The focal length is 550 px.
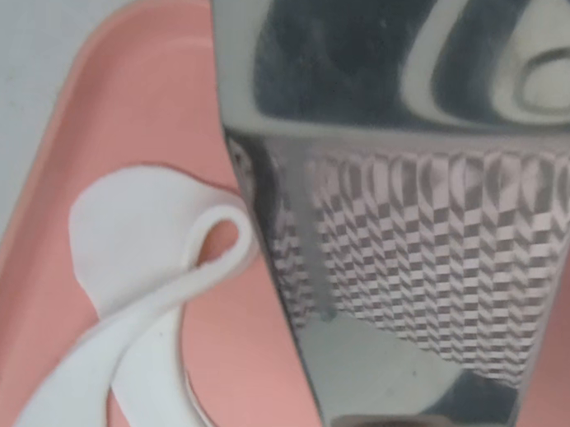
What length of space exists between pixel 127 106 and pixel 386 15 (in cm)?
14.0

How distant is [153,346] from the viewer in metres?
0.18

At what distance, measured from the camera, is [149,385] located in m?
0.18

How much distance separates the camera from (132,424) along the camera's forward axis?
180mm

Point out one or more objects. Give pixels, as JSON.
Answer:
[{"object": "metal spatula", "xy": [416, 48]}]

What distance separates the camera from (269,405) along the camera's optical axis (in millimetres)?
181

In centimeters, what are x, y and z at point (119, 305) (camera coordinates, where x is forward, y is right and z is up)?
(18.3, -5.0, -2.9)

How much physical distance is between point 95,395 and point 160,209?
58 mm

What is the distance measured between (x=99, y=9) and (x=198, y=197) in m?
0.06

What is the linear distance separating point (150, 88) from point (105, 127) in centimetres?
1.9

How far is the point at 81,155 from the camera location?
0.634 ft

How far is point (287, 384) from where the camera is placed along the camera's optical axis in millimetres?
181

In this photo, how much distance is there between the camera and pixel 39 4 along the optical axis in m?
0.20

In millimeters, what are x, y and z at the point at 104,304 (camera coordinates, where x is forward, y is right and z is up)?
(184, -55, -28)

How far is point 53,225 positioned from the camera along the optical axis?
191 mm
